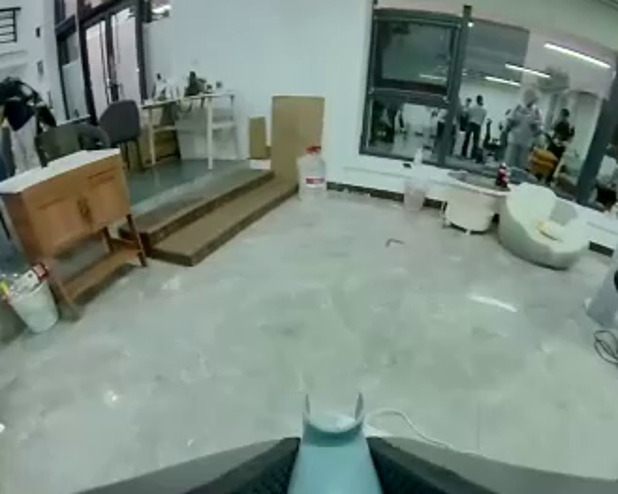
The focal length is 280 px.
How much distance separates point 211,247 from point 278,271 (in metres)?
0.529

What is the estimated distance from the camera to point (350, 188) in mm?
3137

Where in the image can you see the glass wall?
(513, 87)

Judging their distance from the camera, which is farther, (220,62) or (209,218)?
(220,62)

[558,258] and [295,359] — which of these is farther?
[558,258]

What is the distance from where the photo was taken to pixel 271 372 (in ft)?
3.413

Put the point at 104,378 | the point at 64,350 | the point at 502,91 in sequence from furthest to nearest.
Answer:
the point at 502,91
the point at 64,350
the point at 104,378

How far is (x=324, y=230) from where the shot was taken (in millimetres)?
2247

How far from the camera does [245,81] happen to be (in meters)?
3.080

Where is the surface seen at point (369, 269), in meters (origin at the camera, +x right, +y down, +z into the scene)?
(0.376, 0.136, 1.753)

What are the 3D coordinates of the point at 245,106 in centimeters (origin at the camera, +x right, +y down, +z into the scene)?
(-73.6, -164.6, 320.8)

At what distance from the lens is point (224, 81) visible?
3.160m

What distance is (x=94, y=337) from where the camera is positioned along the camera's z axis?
1.179 m

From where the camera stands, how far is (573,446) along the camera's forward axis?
65.9 cm

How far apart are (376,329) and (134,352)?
1.126 meters

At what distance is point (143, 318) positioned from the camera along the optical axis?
51.42 inches

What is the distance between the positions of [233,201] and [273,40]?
1.846 metres

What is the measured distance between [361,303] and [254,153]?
2.527 meters
